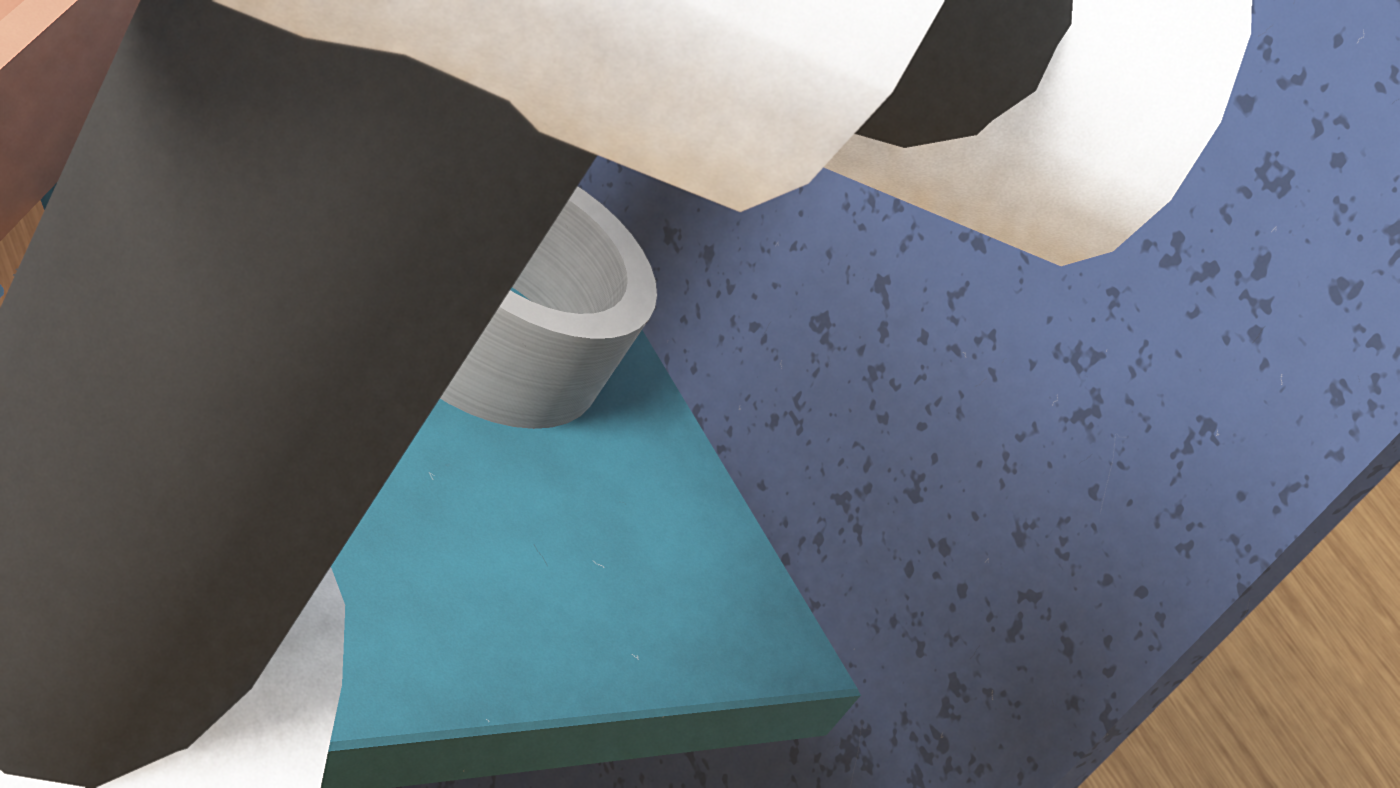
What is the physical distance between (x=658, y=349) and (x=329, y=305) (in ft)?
2.64

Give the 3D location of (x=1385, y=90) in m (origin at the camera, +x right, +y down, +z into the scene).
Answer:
(0.259, -0.115, 0.832)

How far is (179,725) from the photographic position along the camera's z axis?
0.43m

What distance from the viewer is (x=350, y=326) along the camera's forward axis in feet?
1.15

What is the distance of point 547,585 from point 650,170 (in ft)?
1.43

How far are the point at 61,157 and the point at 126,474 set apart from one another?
41.6 cm

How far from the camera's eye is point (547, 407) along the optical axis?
810 mm

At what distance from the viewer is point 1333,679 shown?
7.250 feet

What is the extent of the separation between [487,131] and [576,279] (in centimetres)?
53.3

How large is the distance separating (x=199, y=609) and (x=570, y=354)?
0.40m

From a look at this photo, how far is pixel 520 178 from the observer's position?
0.34 meters

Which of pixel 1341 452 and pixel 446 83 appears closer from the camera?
pixel 446 83

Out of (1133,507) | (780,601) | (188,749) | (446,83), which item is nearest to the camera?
(446,83)

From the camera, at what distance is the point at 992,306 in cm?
97.8

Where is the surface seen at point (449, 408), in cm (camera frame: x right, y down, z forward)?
(-9.1, 0.5, 80.0)

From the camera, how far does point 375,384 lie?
0.37 m

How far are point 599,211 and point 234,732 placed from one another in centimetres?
43.9

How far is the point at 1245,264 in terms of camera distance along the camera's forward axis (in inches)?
34.55

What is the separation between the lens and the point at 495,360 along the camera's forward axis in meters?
0.79

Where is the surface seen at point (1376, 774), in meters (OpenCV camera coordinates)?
(0.654, 0.368, 2.123)

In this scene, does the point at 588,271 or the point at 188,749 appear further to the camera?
the point at 588,271

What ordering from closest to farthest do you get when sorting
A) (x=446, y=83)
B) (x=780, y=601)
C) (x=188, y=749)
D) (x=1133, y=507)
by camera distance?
(x=446, y=83) → (x=188, y=749) → (x=780, y=601) → (x=1133, y=507)
